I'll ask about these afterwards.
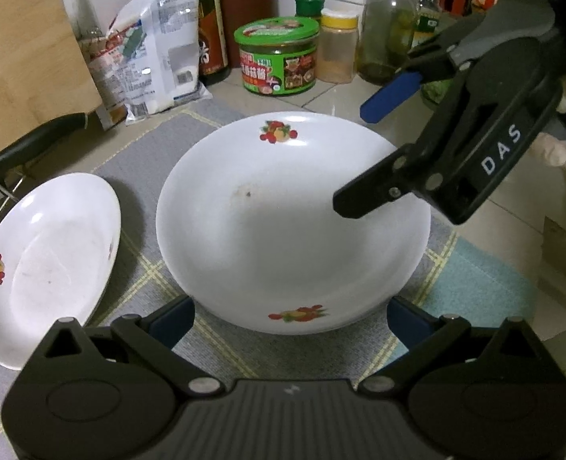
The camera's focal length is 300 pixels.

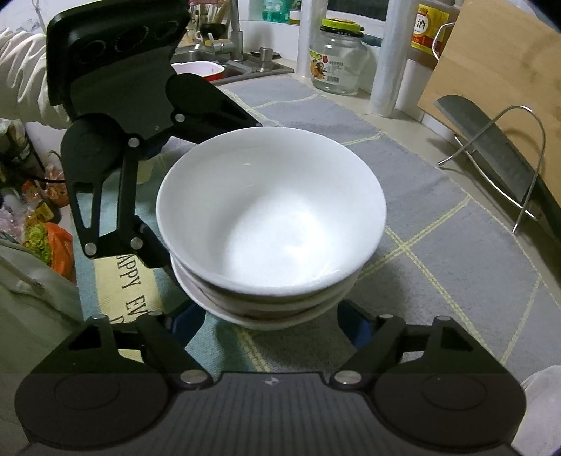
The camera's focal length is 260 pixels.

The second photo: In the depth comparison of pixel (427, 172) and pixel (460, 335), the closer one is pixel (460, 335).
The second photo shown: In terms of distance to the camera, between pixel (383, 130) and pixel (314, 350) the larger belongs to pixel (383, 130).
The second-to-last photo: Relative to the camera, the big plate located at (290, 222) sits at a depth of 0.205 m.
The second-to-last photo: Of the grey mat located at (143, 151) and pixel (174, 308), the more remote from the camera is the grey mat located at (143, 151).
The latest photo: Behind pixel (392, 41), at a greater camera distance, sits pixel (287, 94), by 0.130 m.
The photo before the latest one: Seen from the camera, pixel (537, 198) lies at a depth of 0.232 m.
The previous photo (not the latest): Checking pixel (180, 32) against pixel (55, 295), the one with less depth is pixel (55, 295).
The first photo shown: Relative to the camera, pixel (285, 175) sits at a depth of 0.222 m.
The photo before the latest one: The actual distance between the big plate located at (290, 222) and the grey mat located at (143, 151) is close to 0.188 m.
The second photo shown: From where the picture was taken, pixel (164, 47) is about 0.136 m away.
